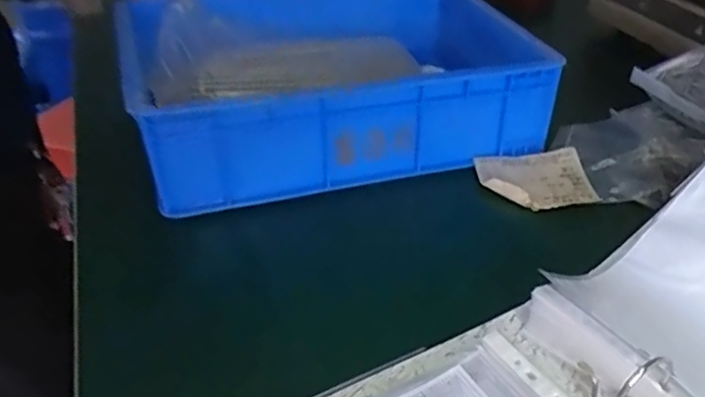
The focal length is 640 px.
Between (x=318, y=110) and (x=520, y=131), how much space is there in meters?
0.21

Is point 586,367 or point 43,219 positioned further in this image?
point 43,219

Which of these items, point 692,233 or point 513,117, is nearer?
point 692,233

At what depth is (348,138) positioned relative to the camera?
2.013 feet

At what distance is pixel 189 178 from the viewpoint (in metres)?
0.58

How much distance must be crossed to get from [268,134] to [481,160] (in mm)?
217

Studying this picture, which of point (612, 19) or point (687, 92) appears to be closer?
point (687, 92)

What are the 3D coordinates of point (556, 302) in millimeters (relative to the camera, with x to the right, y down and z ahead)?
(148, 75, 446)

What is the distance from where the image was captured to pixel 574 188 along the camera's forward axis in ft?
2.02

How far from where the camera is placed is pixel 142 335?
640mm

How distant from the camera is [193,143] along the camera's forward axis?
560 millimetres

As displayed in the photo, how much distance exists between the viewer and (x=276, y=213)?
608mm

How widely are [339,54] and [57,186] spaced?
0.35 metres

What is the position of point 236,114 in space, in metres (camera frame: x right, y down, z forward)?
(-0.094, -0.069, 0.558)

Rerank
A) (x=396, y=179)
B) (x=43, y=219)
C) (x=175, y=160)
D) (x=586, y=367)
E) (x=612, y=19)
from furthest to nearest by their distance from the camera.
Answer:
1. (x=612, y=19)
2. (x=43, y=219)
3. (x=396, y=179)
4. (x=175, y=160)
5. (x=586, y=367)

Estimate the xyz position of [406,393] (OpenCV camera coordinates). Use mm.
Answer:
(36, 129, 416)

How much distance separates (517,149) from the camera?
667 mm

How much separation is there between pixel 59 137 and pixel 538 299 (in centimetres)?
87.5

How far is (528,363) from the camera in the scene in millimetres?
431

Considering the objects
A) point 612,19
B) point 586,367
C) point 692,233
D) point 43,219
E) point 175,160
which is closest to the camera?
point 586,367

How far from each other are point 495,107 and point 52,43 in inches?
48.82

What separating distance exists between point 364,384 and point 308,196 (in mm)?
223

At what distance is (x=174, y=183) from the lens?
579mm
